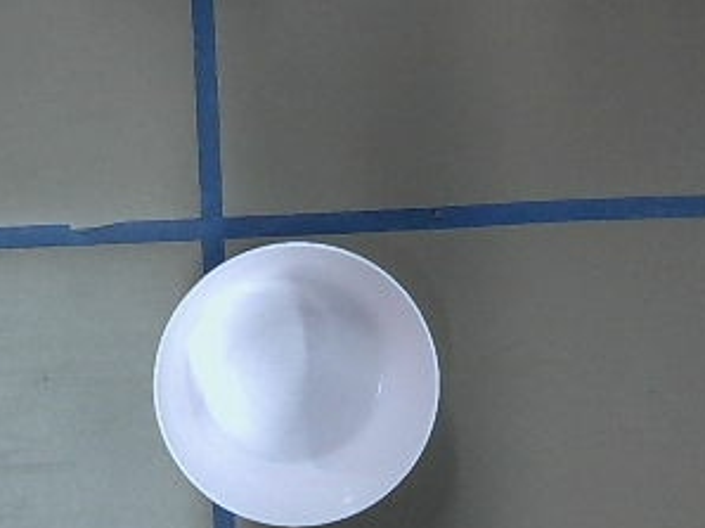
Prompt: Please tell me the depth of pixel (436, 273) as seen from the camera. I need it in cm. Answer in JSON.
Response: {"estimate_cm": 50.5}

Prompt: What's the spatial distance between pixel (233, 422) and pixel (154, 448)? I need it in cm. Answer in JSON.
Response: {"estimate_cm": 3.8}

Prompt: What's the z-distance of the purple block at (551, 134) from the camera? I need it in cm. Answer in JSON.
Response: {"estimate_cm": null}

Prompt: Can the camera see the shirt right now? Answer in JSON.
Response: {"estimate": false}

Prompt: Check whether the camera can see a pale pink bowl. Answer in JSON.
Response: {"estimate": true}

